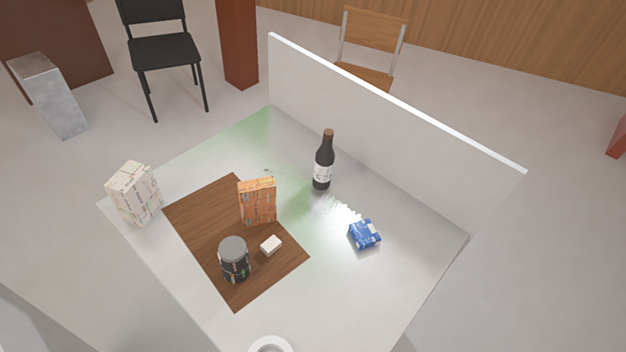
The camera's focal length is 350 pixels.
Give me the range from the camera to the block located at (270, 245). Answer in a sentence. The range from the camera to the block located at (270, 245) is 961 millimeters.
I'd like the distance from the camera to the box located at (364, 234). Answer in a sentence. The z-distance from the camera to the box located at (364, 234) is 1006 millimeters.
Which is nearer to us in this shot, the bottle located at (324, 162) or the jar located at (234, 259)? Answer in a sentence. From the camera's viewpoint, the closer of the bottle located at (324, 162) and the jar located at (234, 259) is the jar.
